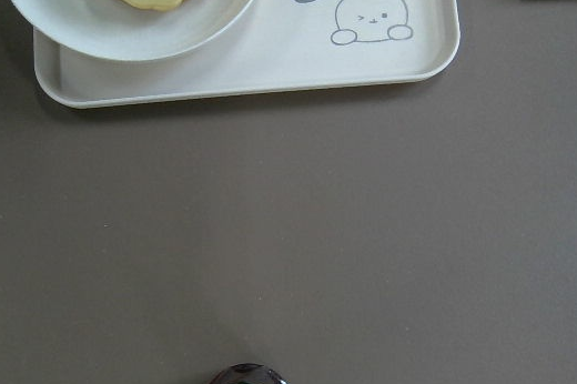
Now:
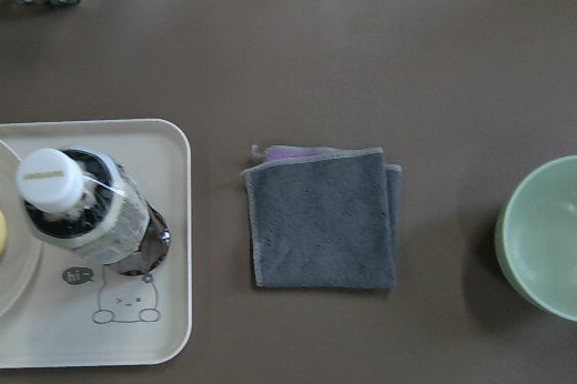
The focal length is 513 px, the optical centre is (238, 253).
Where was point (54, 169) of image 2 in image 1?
out of view
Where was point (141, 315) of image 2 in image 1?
[390, 33]
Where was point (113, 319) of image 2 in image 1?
[357, 39]
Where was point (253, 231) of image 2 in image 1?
out of view
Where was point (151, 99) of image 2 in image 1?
out of view
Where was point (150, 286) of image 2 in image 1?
[397, 0]
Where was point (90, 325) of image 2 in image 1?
[330, 48]
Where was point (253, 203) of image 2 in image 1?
out of view
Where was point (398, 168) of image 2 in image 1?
out of view
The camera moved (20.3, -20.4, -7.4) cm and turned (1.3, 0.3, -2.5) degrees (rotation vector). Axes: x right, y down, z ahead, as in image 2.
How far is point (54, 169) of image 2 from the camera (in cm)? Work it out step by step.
Same point in image 1: out of view, so can't triangulate
Depth ~ 26.3 cm
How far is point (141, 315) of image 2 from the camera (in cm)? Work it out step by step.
Same point in image 1: (390, 33)
Lens distortion: small
With the camera's turn undone = (390, 33) rotated by (-1.3, -0.3, 2.5) degrees = (395, 54)
Disparity in y = 54 - 315 = -261 px
Pixels from centre = 54 - 253 = -199 px
Depth = (focal length * move down - pixels from centre * move ahead) / disparity = (513 * (-20.4) - (-199) * (-7.4)) / (-261) = (-10465.2 - 1472.6) / (-261) = -11937.8 / (-261) = 45.7 cm
